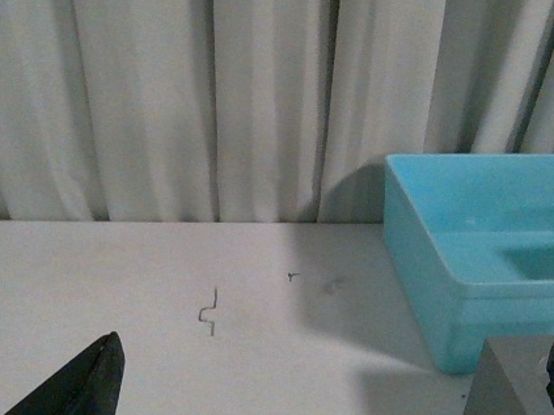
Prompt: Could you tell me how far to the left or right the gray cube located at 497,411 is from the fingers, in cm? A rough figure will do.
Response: right 14 centimetres

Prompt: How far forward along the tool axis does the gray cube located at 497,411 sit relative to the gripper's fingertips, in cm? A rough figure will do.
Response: 16 centimetres

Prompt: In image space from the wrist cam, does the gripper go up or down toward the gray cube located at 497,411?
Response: down

